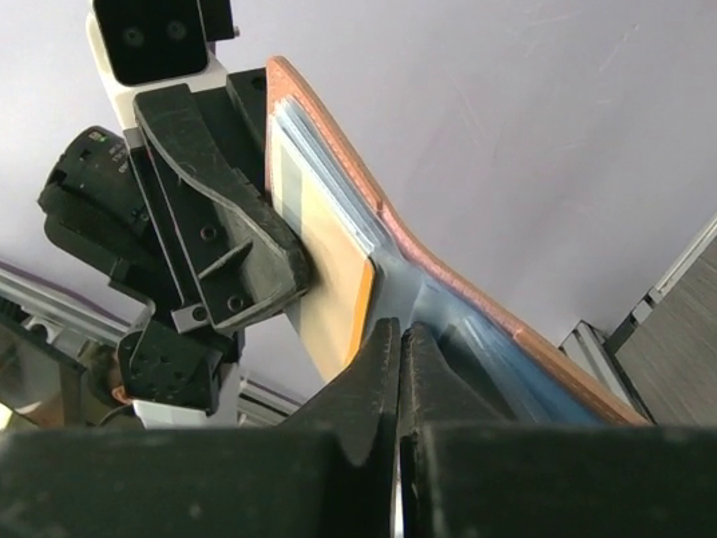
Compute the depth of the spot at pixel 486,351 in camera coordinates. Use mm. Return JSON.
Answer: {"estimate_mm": 120}
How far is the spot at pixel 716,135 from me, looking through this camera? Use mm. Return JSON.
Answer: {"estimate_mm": 602}
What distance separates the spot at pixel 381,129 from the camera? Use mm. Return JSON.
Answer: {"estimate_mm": 630}
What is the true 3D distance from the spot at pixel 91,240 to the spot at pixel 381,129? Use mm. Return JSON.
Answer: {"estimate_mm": 373}
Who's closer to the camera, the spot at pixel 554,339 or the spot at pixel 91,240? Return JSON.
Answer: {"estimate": "spot at pixel 91,240"}
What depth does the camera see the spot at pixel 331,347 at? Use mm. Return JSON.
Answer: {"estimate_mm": 184}
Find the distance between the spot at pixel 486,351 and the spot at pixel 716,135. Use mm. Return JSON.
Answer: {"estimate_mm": 628}
